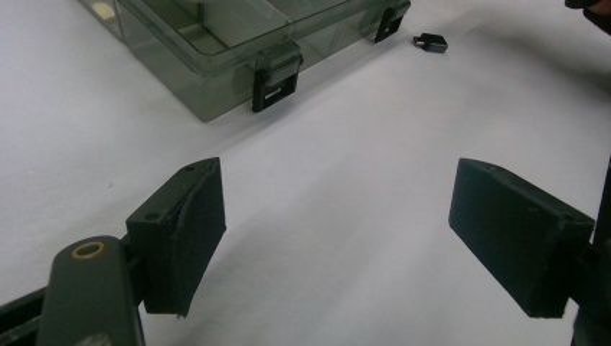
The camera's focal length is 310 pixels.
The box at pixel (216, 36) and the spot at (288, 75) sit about 6.1 cm from each other.
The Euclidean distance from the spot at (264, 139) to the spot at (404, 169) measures 7.5 cm.
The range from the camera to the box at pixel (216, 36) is 18.1 cm.
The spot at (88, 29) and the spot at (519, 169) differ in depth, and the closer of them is the spot at (88, 29).
